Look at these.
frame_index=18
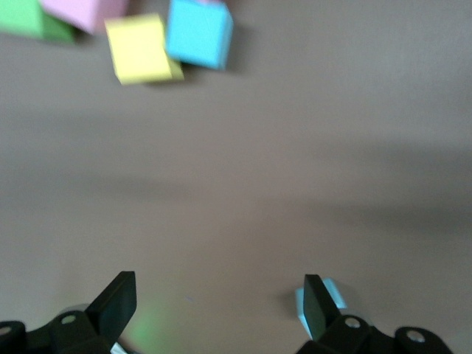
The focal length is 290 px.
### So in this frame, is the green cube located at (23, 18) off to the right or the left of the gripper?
left

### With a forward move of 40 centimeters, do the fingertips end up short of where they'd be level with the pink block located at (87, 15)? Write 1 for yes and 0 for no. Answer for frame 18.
0

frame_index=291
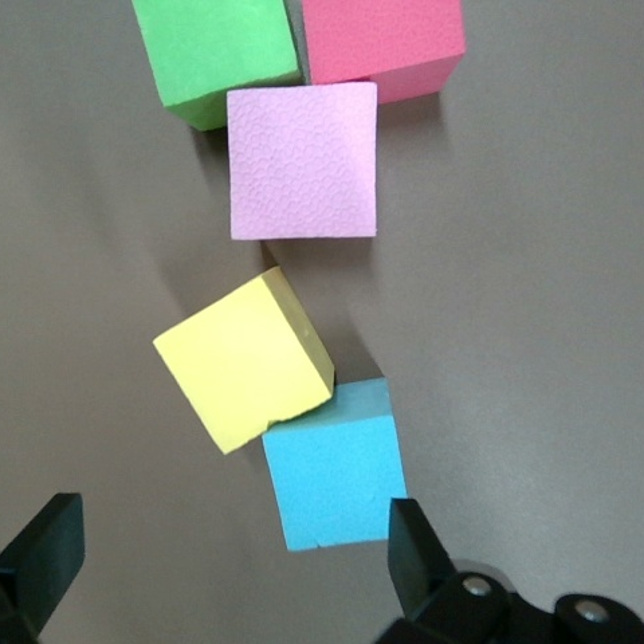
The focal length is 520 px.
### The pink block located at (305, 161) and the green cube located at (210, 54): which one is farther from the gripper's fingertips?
green cube

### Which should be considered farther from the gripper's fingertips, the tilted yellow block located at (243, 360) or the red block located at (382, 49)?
red block

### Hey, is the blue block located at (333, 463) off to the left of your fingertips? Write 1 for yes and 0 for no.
0

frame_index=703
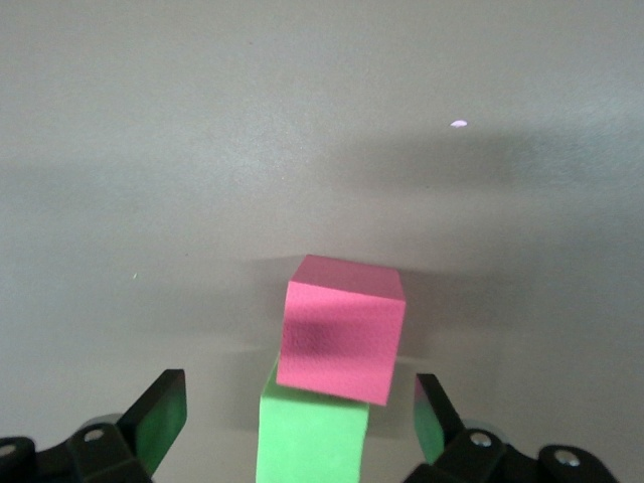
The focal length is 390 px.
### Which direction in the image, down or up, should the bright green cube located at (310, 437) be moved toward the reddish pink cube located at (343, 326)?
up

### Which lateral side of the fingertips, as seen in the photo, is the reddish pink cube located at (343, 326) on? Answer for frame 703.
right

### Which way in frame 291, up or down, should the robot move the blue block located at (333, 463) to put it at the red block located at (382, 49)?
up

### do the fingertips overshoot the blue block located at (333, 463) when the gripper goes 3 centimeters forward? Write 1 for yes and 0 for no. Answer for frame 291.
0

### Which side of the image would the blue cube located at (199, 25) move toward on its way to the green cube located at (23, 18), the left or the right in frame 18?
left

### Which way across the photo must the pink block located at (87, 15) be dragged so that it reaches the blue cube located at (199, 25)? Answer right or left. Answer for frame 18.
right

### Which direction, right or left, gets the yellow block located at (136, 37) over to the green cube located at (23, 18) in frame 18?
left

